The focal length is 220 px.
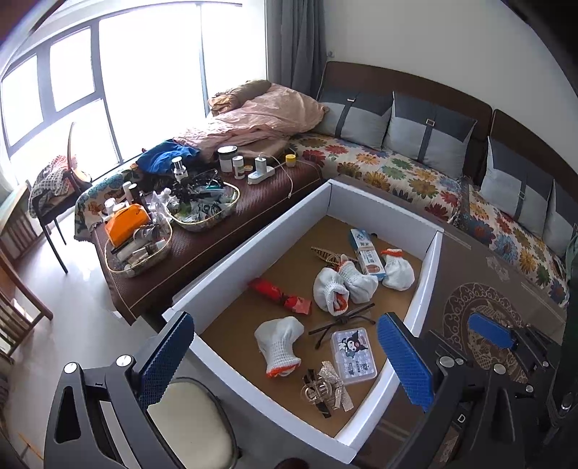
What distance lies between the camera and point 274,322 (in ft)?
1.143

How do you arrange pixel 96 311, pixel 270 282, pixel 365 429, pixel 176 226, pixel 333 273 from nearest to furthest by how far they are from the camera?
pixel 365 429, pixel 333 273, pixel 270 282, pixel 176 226, pixel 96 311

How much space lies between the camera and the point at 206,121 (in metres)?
1.131

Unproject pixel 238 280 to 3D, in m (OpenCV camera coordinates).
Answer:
(-0.080, 0.053, 0.396)

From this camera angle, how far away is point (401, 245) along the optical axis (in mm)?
503

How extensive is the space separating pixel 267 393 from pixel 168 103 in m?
3.327

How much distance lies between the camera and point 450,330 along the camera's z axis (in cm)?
34.9

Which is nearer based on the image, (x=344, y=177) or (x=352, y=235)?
(x=352, y=235)

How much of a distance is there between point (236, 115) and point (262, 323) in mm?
1213

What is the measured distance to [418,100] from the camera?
38.47 inches

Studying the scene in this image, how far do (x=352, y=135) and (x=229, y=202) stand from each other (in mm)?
1017

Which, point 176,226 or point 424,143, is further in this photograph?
point 424,143

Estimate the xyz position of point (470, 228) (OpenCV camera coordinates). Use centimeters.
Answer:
(83.6, -9.9, 72.6)

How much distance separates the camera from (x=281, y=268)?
472mm

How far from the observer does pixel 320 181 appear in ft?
3.325

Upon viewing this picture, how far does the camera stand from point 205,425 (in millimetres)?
548

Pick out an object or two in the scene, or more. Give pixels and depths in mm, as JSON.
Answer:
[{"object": "floral sofa", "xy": [415, 173], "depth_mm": 998}, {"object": "cartoon case", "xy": [352, 355], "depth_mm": 307}, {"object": "toothpaste box", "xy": [367, 253], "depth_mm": 467}, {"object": "red wrapper", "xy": [278, 294], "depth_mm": 396}, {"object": "white cardboard box", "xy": [253, 249], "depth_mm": 391}, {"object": "cushioned stool", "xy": [192, 422], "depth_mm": 548}]
